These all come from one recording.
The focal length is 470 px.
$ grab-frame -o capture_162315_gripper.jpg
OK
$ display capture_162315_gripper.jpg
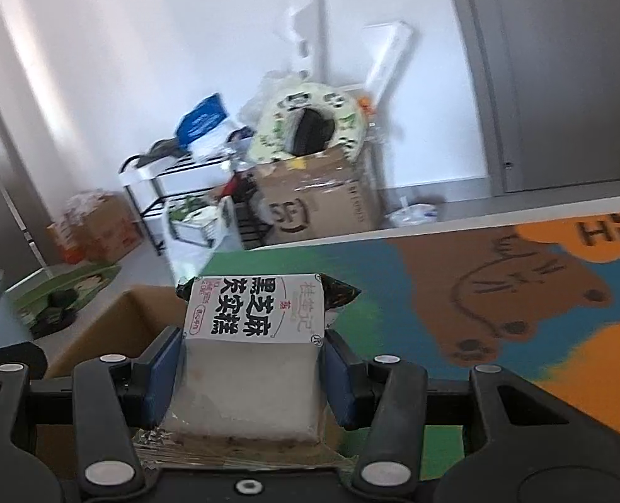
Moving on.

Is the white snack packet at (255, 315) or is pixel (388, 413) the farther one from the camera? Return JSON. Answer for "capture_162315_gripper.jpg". {"estimate": "white snack packet at (255, 315)"}
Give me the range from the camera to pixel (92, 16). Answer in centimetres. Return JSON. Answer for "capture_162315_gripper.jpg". {"estimate_cm": 191.6}
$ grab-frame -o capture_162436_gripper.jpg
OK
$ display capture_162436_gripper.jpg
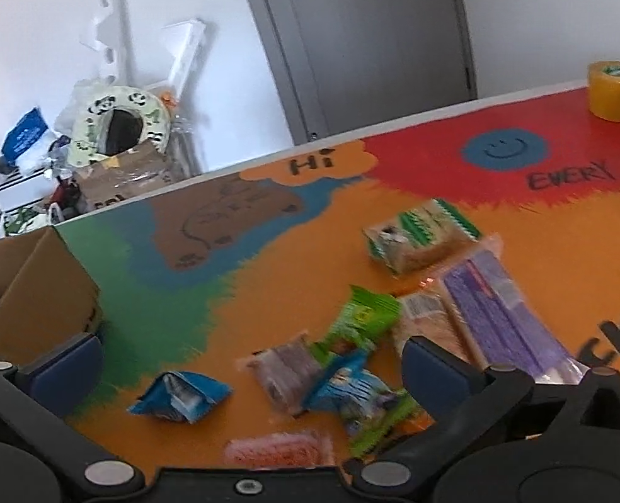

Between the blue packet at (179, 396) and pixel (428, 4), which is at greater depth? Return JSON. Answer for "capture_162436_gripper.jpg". {"estimate": "pixel (428, 4)"}
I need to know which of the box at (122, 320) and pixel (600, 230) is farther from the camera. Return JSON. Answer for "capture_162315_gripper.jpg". {"estimate": "pixel (600, 230)"}
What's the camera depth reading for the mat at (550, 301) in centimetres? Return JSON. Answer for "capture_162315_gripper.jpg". {"estimate_cm": 34.5}
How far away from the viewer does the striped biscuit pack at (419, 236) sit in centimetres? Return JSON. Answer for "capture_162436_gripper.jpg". {"estimate_cm": 36.2}
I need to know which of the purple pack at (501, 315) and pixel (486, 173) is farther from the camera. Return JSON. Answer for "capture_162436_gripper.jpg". {"estimate": "pixel (486, 173)"}
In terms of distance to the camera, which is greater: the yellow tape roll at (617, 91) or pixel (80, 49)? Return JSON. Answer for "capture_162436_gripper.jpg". {"estimate": "pixel (80, 49)"}
